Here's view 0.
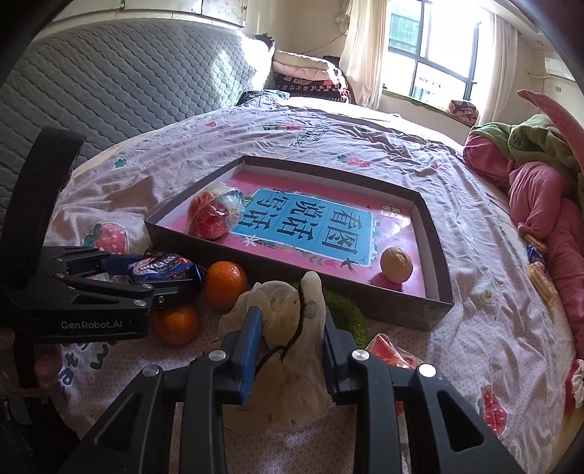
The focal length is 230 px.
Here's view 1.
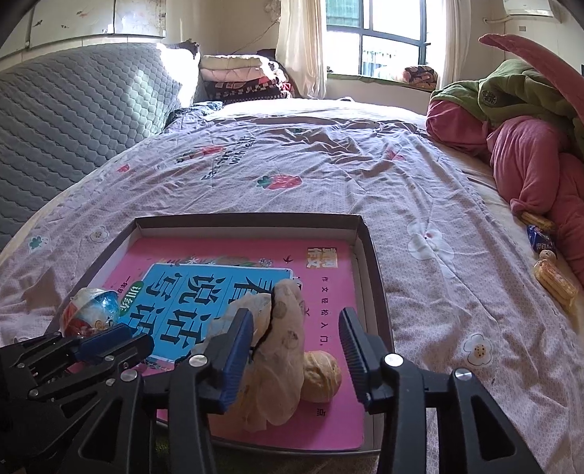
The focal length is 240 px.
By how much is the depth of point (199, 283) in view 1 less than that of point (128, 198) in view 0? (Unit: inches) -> 2.7
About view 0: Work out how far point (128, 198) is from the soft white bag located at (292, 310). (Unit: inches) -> 13.6
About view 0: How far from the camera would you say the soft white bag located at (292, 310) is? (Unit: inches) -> 4.3
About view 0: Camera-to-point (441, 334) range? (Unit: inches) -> 6.1
